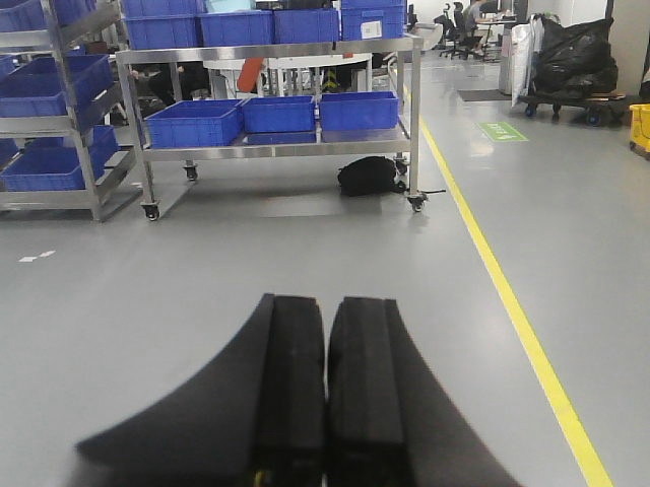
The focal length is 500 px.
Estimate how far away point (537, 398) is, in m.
1.399
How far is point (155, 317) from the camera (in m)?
1.845
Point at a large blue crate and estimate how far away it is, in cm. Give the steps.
Position in the image: (282, 114)
Endpoints: (244, 115), (314, 113)
Size in the image = sqrt((314 - 244)^2 + (115 - 113)^2) = 70 px
Actual size: about 40.5 cm
Distance from the camera = focal length * actual size / size in the image = 500 * 40.5 / 70 = 289.3 cm
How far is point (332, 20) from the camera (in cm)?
248.4
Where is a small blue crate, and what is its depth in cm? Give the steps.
Position in the image: (204, 122)
Endpoints: (147, 125), (242, 122)
Size in the image = sqrt((242 - 147)^2 + (125 - 122)^2) = 95 px
Actual size: about 51.0 cm
Distance from the camera = focal length * actual size / size in the image = 500 * 51.0 / 95 = 268.4 cm
